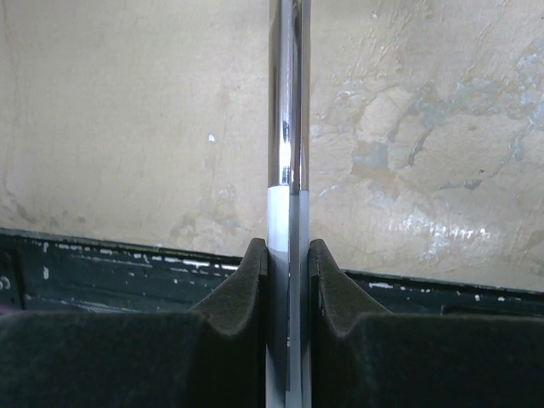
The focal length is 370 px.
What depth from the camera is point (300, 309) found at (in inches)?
4.41

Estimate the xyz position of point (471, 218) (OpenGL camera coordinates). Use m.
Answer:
(0.134, -0.009, -0.238)

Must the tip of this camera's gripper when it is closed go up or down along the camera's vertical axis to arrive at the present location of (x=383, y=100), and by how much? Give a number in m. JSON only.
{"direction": "up", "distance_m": 0.086}

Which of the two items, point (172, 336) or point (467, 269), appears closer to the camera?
point (172, 336)

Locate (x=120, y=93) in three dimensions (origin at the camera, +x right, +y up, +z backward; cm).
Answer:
(-12.4, 9.1, -30.8)

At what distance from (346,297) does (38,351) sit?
0.066 meters

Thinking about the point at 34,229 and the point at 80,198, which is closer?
the point at 80,198

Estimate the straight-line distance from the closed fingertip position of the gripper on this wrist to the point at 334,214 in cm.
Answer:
12.8

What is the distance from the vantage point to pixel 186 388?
1.42 inches

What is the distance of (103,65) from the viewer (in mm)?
306

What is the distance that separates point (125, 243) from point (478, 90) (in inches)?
12.27

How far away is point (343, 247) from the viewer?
0.902 feet

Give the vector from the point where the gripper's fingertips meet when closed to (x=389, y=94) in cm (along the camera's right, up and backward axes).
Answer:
(7.0, 9.0, -8.8)

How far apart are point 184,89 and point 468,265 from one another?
0.246m

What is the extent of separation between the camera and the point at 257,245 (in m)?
0.136

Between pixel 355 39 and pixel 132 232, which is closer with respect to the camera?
pixel 355 39

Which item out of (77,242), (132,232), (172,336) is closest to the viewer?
(172,336)

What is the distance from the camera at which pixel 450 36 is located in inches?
8.56

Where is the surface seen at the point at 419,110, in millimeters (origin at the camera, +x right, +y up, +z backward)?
(96, 61, -234)

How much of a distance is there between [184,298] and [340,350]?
308mm

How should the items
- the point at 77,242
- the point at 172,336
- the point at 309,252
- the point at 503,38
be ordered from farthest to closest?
the point at 77,242 > the point at 503,38 > the point at 309,252 > the point at 172,336

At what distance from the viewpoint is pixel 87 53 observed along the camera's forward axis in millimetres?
309

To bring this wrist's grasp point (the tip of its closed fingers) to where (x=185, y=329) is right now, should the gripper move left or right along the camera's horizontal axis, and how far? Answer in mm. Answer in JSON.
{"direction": "left", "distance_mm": 17}

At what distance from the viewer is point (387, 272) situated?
26.8 centimetres

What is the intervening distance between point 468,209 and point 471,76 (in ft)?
0.278

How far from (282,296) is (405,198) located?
0.167 metres

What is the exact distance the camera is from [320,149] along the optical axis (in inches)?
10.31
